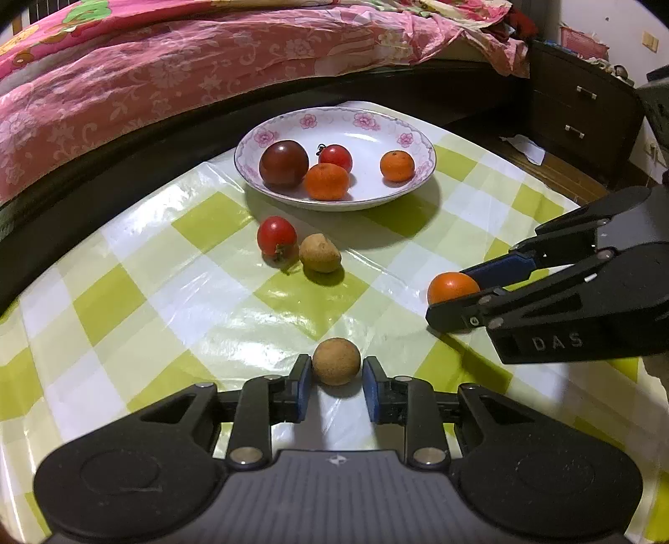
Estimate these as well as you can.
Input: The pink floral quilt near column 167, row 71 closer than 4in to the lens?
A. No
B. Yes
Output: A
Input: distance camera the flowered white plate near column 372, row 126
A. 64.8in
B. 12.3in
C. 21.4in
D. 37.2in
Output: B
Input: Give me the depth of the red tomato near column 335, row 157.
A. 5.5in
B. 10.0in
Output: B
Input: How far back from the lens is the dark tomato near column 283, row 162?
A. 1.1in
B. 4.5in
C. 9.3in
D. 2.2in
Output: C
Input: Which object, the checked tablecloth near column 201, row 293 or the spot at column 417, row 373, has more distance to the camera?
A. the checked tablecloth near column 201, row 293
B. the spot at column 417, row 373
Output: A
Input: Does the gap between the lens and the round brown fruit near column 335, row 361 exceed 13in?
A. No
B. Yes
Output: A
